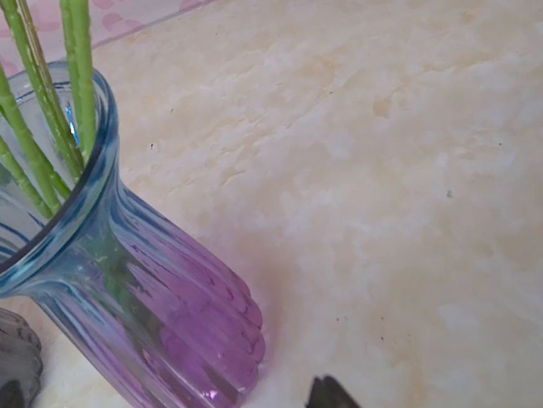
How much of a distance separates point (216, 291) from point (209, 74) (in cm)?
29.4

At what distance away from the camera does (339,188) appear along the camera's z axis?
36.1cm

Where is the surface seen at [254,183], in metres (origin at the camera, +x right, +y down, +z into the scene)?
(-0.018, -0.018, 0.382)

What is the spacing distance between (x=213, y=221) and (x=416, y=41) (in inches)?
9.47

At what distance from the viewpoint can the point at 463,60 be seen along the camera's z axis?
396mm

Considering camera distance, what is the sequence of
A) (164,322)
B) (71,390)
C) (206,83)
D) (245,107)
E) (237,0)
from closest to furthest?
(164,322) < (71,390) < (245,107) < (206,83) < (237,0)

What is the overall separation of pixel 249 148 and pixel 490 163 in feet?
0.592

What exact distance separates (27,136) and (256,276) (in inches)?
9.16

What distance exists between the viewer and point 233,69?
463 millimetres

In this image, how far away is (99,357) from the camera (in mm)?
205

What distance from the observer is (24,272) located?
0.375ft

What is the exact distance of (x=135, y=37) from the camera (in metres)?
0.546

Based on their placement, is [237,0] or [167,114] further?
[237,0]

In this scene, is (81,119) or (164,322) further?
(164,322)

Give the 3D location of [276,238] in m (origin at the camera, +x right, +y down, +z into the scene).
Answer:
(0.000, 0.024, 0.351)

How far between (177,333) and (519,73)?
1.070ft

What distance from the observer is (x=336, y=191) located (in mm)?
360

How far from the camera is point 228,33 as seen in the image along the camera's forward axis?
497mm

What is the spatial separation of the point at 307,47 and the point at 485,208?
221 millimetres

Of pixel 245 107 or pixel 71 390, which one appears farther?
pixel 245 107

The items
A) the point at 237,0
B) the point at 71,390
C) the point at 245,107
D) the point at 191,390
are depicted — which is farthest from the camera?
the point at 237,0

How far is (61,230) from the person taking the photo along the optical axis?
116mm

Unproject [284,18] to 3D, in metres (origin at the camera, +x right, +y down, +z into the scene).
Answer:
(0.012, -0.198, 0.485)
